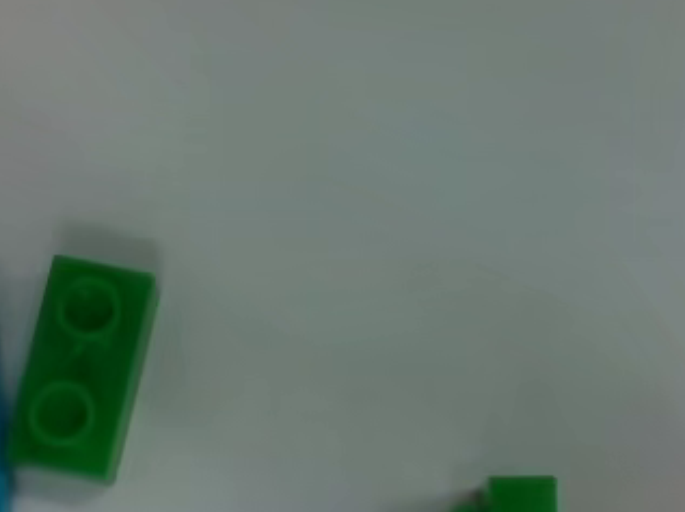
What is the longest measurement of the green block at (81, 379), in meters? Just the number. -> 0.031
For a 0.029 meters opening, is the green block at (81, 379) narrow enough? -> Yes
